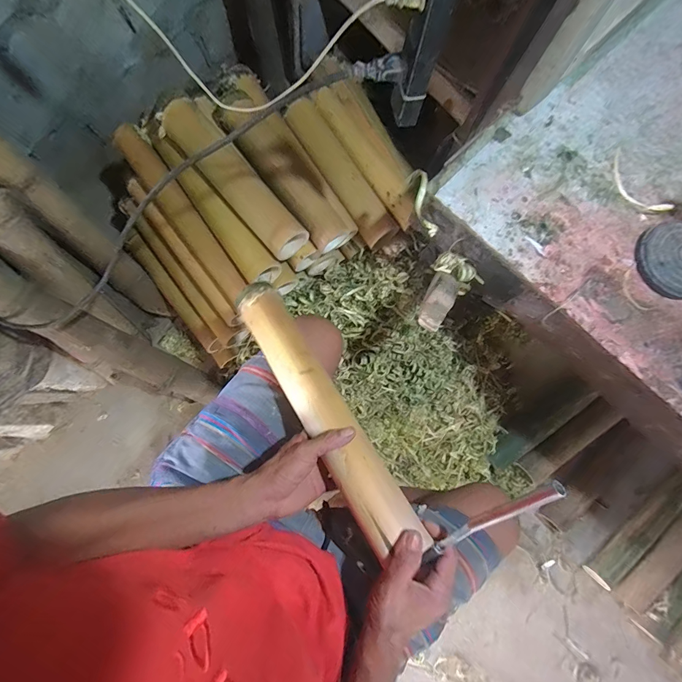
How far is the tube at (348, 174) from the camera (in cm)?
77.5
